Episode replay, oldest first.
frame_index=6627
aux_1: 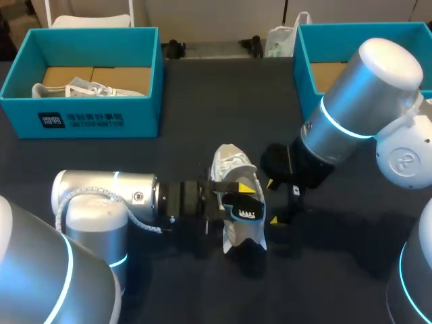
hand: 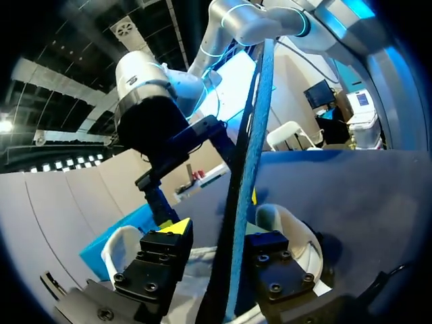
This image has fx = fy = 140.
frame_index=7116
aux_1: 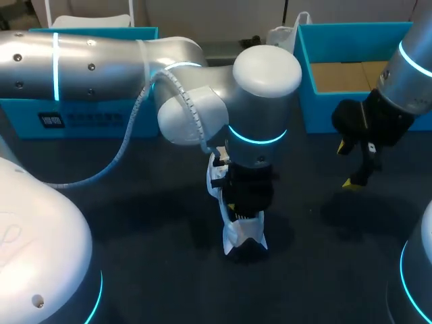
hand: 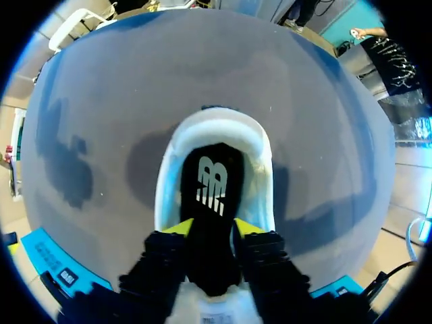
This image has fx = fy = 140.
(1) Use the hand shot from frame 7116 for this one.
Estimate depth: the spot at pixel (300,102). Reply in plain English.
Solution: The distance between the lens and the spot at pixel (300,102) is 18.0cm.
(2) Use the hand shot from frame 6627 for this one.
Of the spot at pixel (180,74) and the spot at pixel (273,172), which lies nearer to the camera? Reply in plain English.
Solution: For the spot at pixel (180,74) versus the spot at pixel (273,172), closer to the camera is the spot at pixel (180,74).
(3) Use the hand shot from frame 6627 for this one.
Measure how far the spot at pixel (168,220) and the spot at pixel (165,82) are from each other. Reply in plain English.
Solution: As the crow flies, the spot at pixel (168,220) to the spot at pixel (165,82) is 19.1cm.
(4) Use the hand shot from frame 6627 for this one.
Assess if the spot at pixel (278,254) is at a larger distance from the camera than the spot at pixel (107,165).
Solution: No.
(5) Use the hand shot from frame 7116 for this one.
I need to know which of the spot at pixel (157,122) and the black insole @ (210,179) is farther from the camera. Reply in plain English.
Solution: Between the spot at pixel (157,122) and the black insole @ (210,179), the object deeper in the scene is the spot at pixel (157,122).
